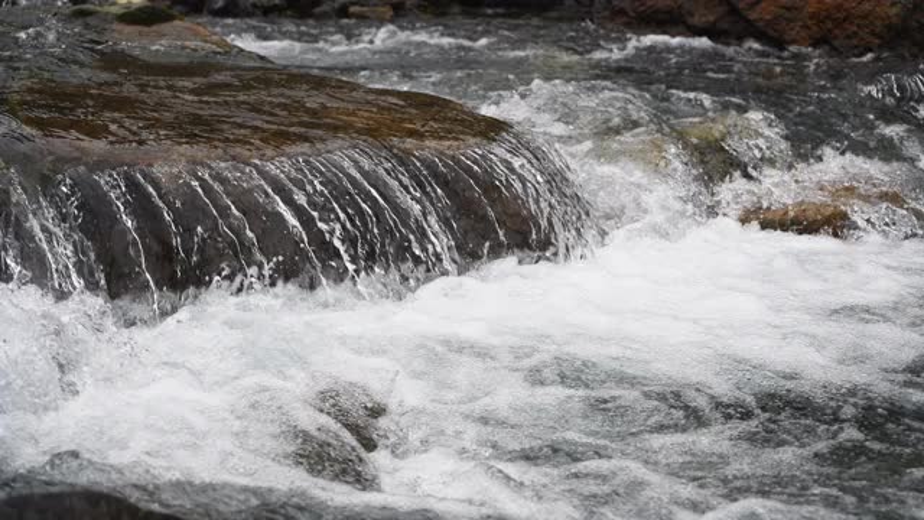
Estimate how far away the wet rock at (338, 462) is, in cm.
400.0
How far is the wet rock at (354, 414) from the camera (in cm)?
443.8
